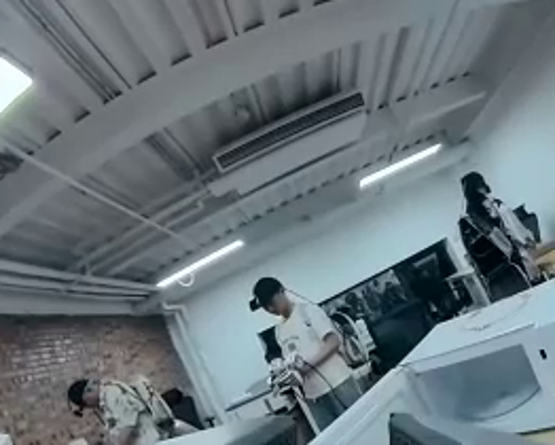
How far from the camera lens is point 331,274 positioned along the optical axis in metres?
4.420

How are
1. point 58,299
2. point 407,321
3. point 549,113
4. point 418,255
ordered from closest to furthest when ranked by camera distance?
1. point 407,321
2. point 549,113
3. point 58,299
4. point 418,255

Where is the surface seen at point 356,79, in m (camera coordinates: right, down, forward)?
(0.717, -1.382, 2.900)

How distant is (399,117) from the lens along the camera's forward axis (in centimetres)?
343.7

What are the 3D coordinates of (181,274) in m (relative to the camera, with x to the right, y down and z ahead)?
(-1.251, 0.649, 4.099)

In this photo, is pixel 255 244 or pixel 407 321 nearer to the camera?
pixel 407 321

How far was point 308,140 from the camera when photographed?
2.899 metres

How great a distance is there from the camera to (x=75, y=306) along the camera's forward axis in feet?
10.931

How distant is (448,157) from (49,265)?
5.289 m

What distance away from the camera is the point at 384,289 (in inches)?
170.93

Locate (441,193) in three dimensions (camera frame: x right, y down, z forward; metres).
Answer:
(2.461, -0.482, 4.444)

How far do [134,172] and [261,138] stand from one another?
1.165 metres

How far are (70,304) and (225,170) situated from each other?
7.636ft

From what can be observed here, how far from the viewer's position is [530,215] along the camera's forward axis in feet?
9.589

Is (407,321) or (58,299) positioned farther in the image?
(58,299)

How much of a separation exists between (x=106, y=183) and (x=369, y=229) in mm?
3338

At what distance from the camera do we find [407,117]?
3419 mm

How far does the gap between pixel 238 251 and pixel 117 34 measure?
3.406 m

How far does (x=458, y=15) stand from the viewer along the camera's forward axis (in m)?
2.397

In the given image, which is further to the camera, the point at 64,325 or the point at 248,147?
the point at 64,325

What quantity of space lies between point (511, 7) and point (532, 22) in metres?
0.283

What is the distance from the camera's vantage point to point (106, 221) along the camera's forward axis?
3178 mm

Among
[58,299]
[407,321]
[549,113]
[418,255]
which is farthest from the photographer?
[418,255]
